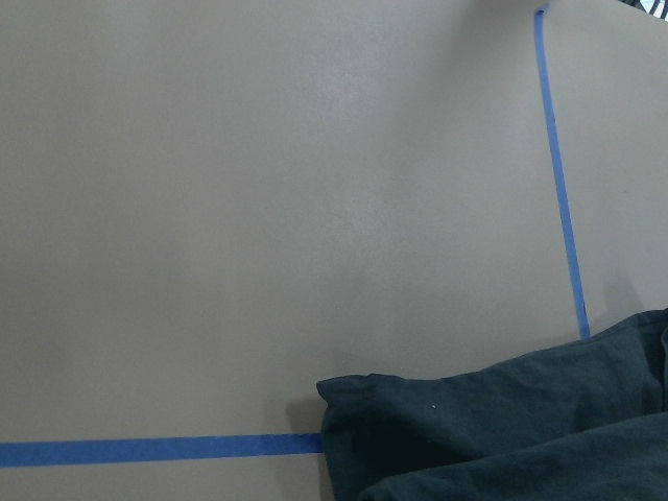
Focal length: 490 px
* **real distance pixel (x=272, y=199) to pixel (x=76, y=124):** 4.3 in
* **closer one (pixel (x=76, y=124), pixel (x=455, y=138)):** pixel (x=76, y=124)
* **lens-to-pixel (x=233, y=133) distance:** 11.2 in
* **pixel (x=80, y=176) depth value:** 9.7 in
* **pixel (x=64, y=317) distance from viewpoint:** 8.9 in
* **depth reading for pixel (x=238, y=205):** 10.7 in
